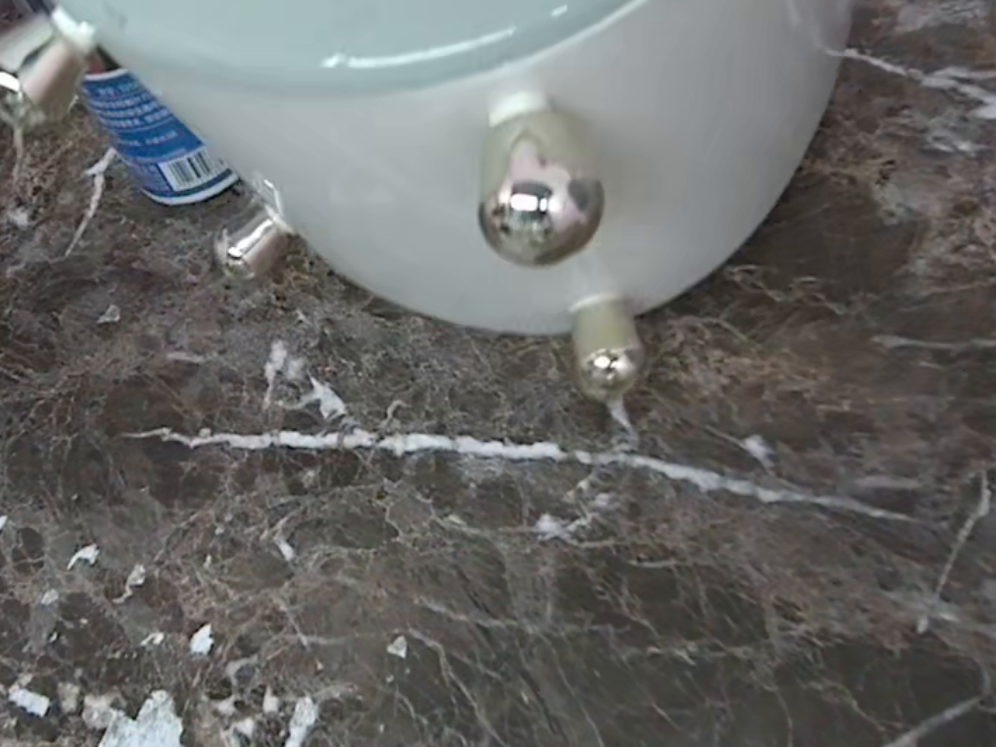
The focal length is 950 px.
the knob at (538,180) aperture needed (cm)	2.4
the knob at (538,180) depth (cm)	18.8
